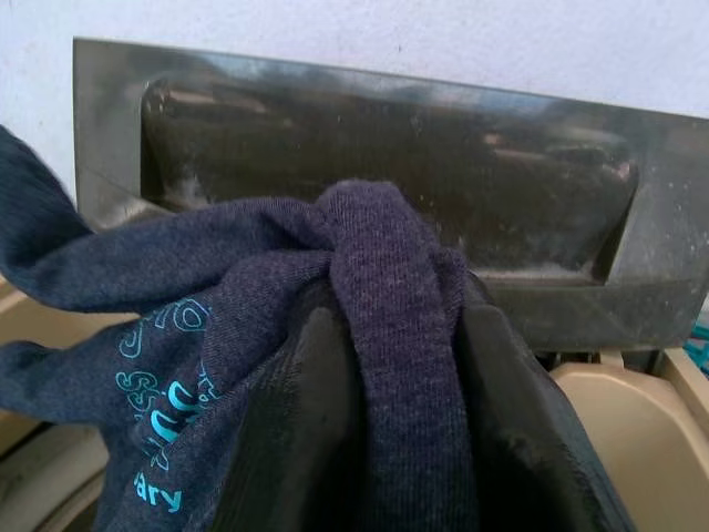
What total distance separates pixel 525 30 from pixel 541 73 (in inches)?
1.51

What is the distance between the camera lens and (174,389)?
10.4cm

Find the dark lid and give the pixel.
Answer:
(388, 144)

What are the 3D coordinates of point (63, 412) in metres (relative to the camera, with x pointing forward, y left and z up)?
(0.128, 0.082, -0.044)

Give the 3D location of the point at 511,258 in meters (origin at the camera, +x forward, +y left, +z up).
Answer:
(0.281, -0.099, 0.001)

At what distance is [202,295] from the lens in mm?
102

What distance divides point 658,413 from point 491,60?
0.994 feet

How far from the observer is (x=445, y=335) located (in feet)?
0.21

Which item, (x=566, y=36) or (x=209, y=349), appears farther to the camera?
(x=566, y=36)

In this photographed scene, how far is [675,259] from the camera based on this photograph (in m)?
0.26

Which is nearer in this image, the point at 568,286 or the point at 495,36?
the point at 568,286

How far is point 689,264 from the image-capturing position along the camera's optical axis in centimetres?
25.7

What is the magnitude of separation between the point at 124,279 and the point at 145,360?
0.067ft

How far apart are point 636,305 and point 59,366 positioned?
28.6 cm

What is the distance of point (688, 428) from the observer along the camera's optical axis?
0.851ft

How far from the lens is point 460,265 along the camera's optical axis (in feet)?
0.26

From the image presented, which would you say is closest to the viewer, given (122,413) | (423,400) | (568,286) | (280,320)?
(423,400)

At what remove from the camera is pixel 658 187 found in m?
0.25
